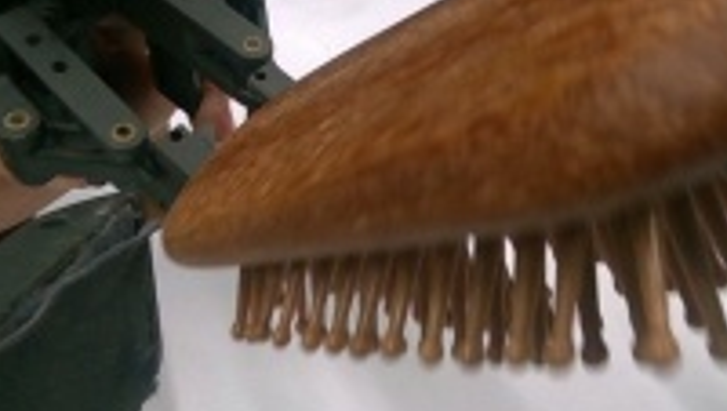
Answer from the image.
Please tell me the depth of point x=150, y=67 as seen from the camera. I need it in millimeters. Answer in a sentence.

In camera coordinates, point x=150, y=67 has a depth of 229 millimeters.

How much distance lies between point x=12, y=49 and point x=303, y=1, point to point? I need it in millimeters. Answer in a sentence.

Measured point to point, point x=12, y=49 and point x=303, y=1 are 332 millimeters apart.

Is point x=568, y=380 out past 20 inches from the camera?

No

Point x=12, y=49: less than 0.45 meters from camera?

Yes

